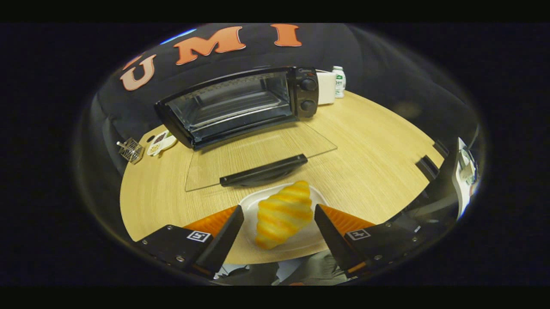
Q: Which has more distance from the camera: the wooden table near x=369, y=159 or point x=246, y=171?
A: The wooden table near x=369, y=159.
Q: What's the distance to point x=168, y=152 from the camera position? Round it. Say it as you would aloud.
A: Fifteen inches.
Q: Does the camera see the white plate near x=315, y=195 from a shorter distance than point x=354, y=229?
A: No.
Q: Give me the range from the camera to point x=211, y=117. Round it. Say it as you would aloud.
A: Thirteen inches.
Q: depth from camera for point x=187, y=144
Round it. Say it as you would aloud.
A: Twelve inches.
